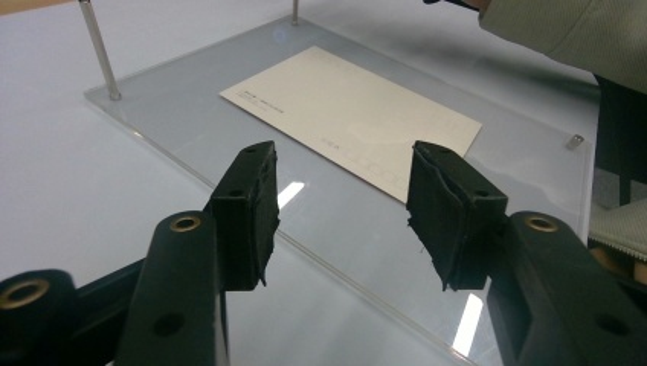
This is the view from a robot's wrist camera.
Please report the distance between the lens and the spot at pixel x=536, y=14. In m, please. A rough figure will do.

0.31 metres, roughly.

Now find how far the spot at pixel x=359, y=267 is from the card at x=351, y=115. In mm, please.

Roughly 140 millimetres.

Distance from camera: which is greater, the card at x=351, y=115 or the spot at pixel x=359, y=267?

My answer is the card at x=351, y=115.

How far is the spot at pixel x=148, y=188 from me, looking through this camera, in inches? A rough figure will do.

Somewhere near 8 inches.

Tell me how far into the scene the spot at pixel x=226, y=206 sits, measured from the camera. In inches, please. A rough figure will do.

The camera is 3 inches from the spot at pixel x=226, y=206.

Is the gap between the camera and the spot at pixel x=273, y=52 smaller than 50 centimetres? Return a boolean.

True

